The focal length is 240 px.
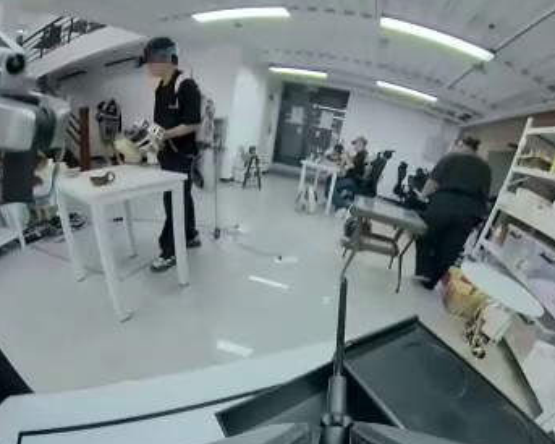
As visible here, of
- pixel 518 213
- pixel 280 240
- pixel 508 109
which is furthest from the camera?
pixel 508 109

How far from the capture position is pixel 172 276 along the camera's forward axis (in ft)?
6.175

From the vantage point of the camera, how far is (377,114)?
5966 millimetres

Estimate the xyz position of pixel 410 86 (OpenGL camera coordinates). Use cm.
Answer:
(249.1, 292.3, -453.0)

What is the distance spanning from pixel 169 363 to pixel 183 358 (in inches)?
3.19

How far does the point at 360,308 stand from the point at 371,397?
1730 mm

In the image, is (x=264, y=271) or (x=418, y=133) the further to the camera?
(x=418, y=133)

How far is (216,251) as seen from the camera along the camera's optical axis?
2.330m

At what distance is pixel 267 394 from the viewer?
0.578ft

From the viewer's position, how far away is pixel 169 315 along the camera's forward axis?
1.469 metres

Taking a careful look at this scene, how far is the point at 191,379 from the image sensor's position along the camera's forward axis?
0.245 meters

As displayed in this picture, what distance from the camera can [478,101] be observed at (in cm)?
400.8

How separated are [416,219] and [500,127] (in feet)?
11.867

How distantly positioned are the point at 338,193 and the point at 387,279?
2190 mm

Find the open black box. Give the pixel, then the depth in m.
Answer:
(465, 383), 0.167 m

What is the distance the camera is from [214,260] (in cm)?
219.1

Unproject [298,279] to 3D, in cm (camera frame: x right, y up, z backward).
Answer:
(17.0, -48.0, -203.5)

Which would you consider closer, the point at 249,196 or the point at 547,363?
the point at 547,363
